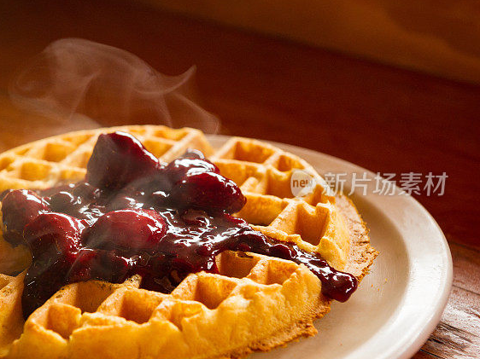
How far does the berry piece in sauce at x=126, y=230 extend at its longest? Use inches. 1 in
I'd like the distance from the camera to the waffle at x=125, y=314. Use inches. 15 in
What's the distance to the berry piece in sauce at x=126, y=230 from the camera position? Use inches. 15 in
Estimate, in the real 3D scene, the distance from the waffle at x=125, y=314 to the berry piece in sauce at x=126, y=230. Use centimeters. 3 cm
